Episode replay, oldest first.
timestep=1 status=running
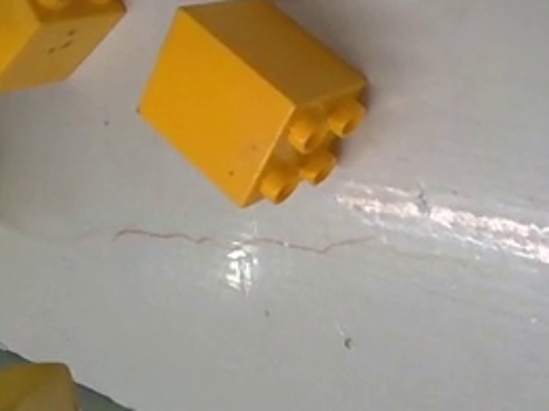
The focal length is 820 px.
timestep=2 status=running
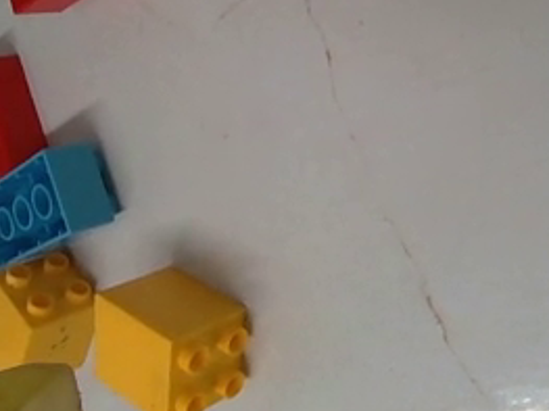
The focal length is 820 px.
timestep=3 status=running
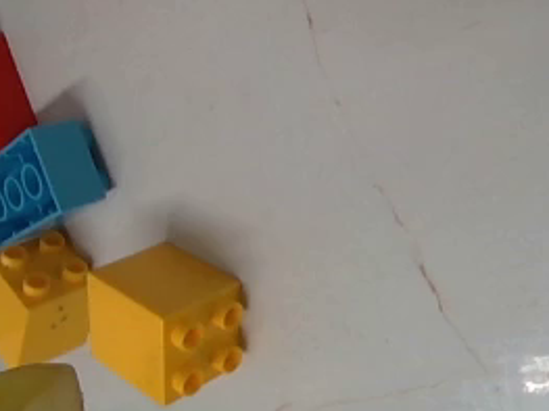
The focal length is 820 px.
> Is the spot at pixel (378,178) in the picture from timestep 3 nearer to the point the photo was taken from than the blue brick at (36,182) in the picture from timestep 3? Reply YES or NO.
YES
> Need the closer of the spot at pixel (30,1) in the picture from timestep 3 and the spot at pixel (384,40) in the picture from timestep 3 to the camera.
It's the spot at pixel (384,40) in the picture from timestep 3.
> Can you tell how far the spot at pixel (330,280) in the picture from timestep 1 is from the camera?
I'd estimate 224 millimeters.
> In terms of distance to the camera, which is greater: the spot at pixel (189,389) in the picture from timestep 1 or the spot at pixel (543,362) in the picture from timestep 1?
The spot at pixel (189,389) in the picture from timestep 1 is deeper.
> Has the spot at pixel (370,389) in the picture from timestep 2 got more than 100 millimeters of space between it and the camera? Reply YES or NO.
YES
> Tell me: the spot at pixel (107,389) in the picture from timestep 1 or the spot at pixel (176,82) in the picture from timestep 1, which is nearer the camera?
The spot at pixel (176,82) in the picture from timestep 1 sits closer.
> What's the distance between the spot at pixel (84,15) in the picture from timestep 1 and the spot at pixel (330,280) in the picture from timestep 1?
Approximately 100 millimeters.
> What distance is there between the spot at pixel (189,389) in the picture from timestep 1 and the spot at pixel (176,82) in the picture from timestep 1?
approx 116 millimeters
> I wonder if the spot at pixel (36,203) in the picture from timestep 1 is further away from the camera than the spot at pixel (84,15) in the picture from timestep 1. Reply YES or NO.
YES
